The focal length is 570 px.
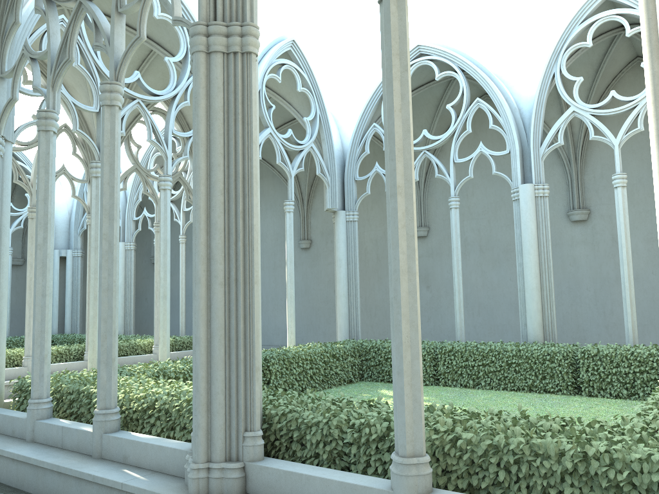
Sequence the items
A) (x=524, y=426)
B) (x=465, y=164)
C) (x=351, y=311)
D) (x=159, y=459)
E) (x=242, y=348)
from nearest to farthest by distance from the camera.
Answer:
(x=524, y=426) → (x=242, y=348) → (x=159, y=459) → (x=351, y=311) → (x=465, y=164)

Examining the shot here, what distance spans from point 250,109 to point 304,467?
2.80m

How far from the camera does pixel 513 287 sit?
626 inches

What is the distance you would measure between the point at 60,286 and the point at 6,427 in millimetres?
16678

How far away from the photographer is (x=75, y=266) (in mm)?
21517

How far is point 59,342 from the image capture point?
1998cm

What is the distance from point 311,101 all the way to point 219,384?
33.4ft

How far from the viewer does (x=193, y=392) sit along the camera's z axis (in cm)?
438

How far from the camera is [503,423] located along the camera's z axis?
4.19m

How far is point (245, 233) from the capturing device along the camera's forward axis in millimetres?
4528

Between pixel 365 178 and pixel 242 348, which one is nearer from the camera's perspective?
pixel 242 348

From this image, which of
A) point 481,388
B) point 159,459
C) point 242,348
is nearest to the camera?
point 242,348

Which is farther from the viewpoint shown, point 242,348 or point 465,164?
point 465,164

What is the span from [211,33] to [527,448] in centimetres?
386

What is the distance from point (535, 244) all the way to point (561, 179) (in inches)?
194

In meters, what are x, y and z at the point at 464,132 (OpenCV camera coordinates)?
(2.99, -2.52, 12.59)

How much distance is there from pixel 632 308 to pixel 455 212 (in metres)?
3.98

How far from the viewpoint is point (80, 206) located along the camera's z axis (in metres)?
21.7

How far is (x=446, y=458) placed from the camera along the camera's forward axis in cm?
378

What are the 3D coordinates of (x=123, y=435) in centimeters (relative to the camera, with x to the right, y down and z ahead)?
(-193, 176, 534)

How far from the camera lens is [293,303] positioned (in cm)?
1236

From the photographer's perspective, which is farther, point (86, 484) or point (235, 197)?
point (86, 484)

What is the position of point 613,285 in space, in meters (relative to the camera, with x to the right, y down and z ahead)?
(7.17, 0.97, 14.41)
